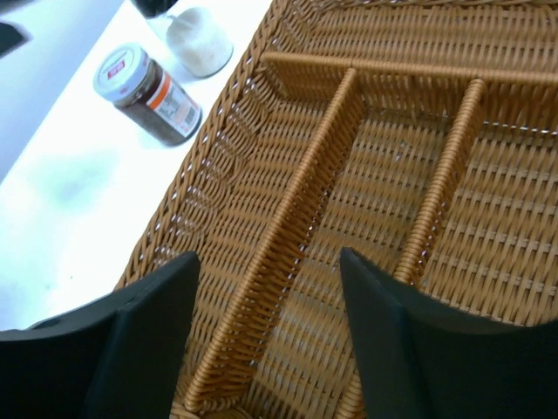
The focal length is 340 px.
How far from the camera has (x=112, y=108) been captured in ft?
1.56

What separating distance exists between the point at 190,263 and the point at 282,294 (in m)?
0.13

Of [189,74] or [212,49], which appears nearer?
[212,49]

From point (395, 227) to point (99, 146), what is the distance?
1.303ft

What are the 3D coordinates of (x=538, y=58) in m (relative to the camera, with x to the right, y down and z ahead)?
(0.188, -0.112, 0.247)

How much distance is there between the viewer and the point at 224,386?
0.738 ft

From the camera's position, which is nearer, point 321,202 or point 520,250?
point 520,250

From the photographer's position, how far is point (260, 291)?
231mm

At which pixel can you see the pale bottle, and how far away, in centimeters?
(199, 39), 36.8 centimeters

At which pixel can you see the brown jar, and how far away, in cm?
[149,87], 32.4 cm

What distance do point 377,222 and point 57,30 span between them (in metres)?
0.65

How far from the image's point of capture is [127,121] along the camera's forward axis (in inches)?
17.61

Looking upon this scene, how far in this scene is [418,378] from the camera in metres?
0.07

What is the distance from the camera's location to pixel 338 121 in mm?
248

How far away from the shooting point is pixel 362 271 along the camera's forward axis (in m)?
0.11

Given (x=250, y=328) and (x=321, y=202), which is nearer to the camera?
(x=250, y=328)

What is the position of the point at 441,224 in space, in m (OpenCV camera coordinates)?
(0.105, 0.008, 0.222)

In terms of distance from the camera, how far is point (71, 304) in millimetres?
364

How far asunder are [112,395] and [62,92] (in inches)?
25.00
